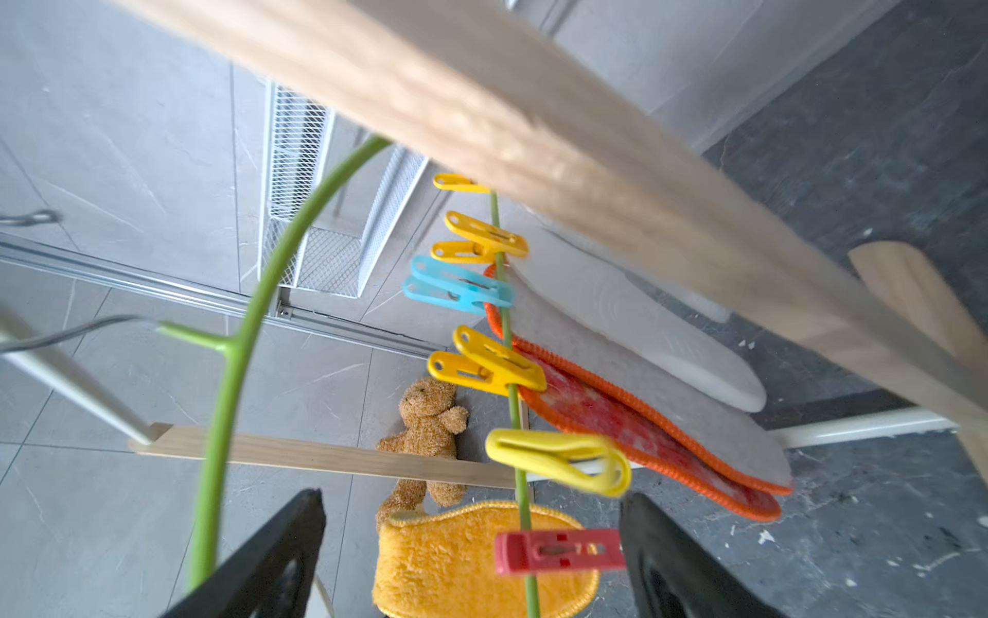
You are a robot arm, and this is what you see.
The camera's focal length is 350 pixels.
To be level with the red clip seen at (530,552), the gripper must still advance 0.013 m.
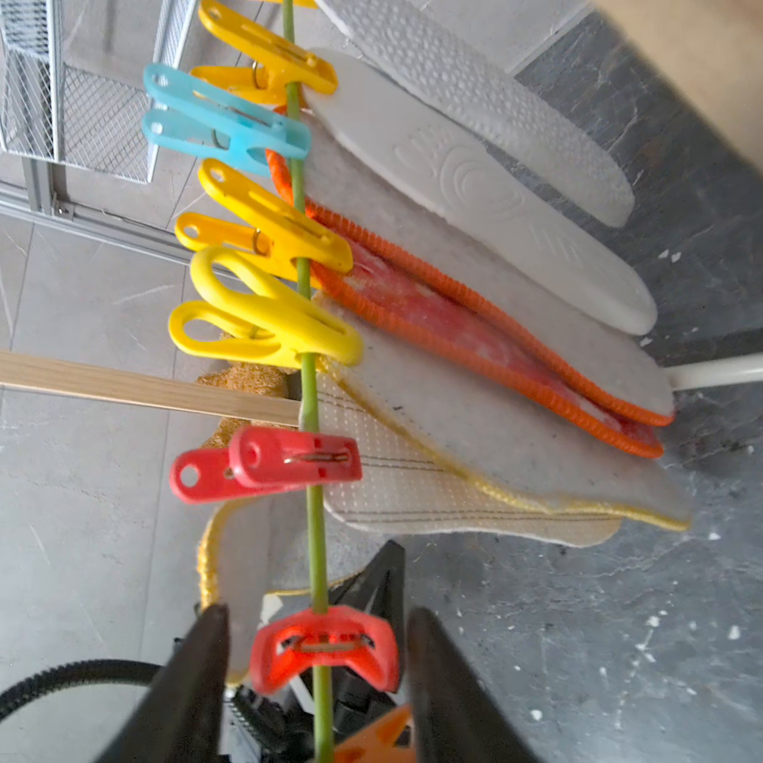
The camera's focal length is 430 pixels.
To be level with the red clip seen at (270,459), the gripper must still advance 0.019 m.
